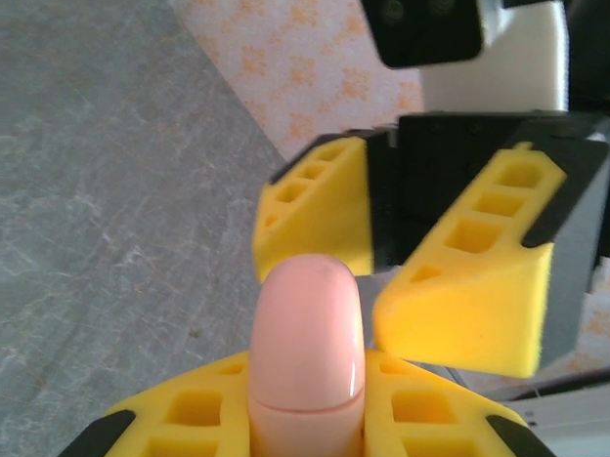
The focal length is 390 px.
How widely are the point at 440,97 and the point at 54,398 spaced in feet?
1.072

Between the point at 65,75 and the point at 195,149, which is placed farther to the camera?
the point at 195,149

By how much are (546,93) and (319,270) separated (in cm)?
11.2

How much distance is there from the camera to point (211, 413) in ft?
0.228

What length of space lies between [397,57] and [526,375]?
4.46 inches

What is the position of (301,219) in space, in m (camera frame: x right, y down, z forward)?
(-0.001, -0.003, 0.128)

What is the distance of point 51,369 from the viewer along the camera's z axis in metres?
0.289

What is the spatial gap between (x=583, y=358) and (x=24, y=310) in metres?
0.842

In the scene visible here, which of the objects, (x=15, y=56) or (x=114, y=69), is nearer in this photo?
(x=15, y=56)

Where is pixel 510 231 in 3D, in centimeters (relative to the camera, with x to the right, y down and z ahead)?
(4.5, 0.1, 8.4)

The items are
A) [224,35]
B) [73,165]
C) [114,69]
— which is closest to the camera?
[73,165]

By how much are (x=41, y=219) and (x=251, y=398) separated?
0.350 metres

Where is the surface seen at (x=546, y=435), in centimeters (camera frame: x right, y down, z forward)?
(23.4, 20.0, 37.0)

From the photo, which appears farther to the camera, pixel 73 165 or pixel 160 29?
pixel 160 29

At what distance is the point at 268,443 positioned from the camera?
59 mm

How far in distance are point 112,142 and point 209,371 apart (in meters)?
0.413

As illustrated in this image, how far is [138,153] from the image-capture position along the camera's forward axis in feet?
1.442

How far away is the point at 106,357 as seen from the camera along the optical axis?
0.321 meters

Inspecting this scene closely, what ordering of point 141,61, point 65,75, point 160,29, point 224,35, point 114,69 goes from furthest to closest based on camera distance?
point 224,35 → point 160,29 → point 141,61 → point 114,69 → point 65,75

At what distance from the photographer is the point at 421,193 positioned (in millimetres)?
158

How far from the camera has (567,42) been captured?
16.4cm

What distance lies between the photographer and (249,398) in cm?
6.2

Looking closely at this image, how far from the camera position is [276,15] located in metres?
0.626
